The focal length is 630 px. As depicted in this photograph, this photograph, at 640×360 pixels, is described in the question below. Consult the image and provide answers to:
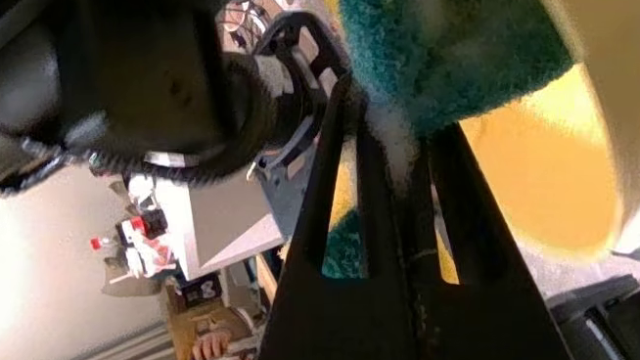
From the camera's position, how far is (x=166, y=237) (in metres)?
1.786

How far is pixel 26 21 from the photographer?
17.2cm

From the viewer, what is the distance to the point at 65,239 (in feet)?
13.118

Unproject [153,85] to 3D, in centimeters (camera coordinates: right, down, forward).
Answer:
(-4.6, -2.7, 17.5)

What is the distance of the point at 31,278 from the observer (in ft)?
13.332

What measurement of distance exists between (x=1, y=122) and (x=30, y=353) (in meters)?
4.799

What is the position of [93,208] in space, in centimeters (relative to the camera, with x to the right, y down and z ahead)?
(-138.4, 16.6, 394.3)

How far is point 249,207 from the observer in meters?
1.703

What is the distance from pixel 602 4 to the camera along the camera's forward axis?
3.64 inches

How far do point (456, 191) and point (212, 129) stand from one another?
0.345 feet

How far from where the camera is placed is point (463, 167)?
103mm

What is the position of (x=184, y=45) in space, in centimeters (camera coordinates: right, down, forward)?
(-4.0, -4.0, 18.6)

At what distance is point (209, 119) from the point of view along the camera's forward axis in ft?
0.620

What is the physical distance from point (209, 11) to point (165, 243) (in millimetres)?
1646

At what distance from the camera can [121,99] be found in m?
0.166
